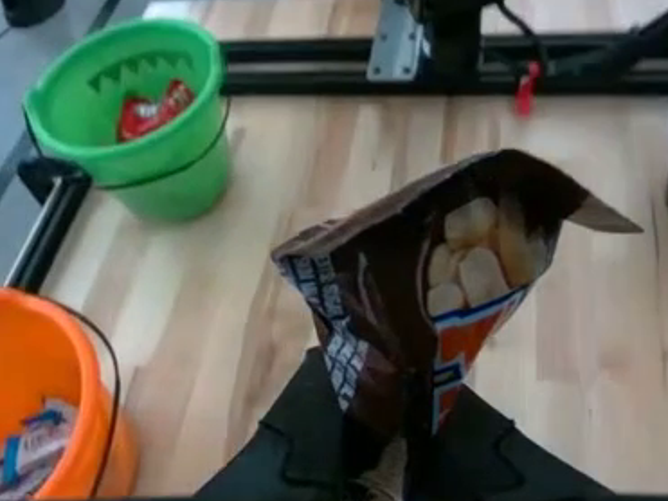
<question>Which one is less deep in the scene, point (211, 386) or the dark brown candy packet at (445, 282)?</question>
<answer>The dark brown candy packet at (445, 282)</answer>
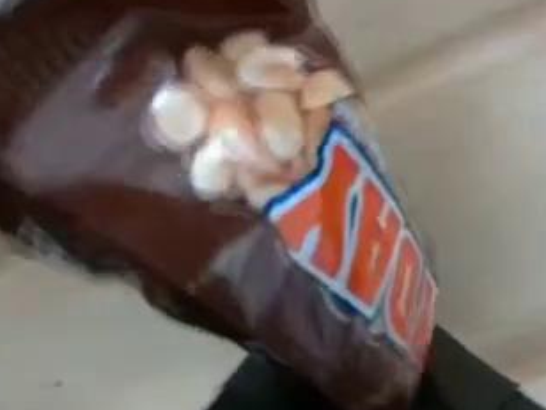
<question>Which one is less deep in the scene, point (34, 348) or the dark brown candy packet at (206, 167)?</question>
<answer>The dark brown candy packet at (206, 167)</answer>
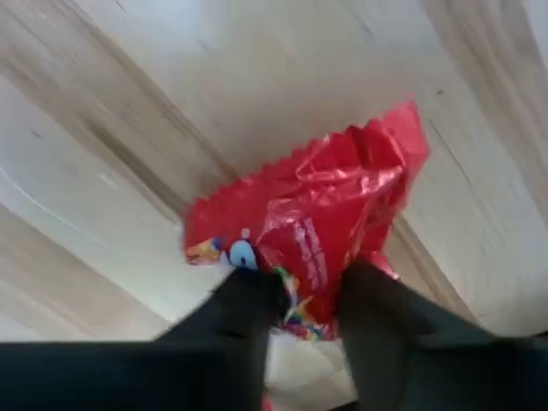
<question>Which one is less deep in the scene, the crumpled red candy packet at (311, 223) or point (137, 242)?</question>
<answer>The crumpled red candy packet at (311, 223)</answer>
